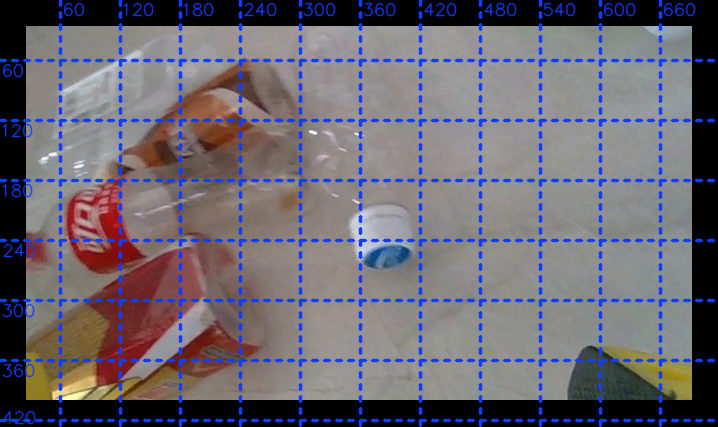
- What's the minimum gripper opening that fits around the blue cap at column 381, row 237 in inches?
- 1.2 inches
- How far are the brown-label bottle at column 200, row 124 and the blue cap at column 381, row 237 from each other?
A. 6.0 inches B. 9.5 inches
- A
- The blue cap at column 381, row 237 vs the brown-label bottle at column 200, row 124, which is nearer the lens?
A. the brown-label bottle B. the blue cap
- B
